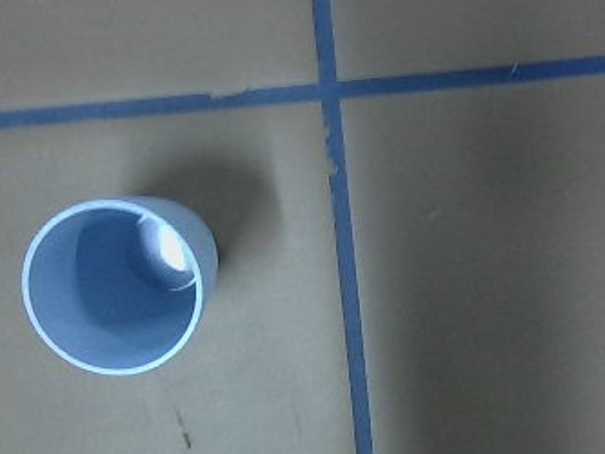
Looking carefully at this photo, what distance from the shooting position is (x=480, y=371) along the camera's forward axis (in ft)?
1.56

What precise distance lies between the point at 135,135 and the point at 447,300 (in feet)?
0.64

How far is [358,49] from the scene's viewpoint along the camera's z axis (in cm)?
45.7

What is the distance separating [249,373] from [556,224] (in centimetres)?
19.4

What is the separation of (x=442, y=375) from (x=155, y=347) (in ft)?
0.55

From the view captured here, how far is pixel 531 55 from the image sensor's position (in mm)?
451

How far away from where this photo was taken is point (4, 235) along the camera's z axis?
48.4 centimetres

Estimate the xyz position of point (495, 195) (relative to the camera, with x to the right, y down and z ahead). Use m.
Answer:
(0.107, -0.018, 0.462)

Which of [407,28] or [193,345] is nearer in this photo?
[407,28]

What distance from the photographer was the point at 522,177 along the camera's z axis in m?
0.46

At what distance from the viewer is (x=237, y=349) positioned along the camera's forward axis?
1.589ft

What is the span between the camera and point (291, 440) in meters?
0.49

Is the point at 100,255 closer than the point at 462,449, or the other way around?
the point at 100,255

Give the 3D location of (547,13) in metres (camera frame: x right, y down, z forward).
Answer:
(0.131, -0.114, 0.448)

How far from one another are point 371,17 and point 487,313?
0.18 meters

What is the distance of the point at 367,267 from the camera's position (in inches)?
18.61

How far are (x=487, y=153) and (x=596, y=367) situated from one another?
0.14m

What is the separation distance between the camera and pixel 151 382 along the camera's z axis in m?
0.49

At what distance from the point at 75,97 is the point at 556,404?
0.32 m

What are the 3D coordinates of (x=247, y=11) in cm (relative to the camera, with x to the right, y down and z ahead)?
(-2.9, -11.4, 45.8)
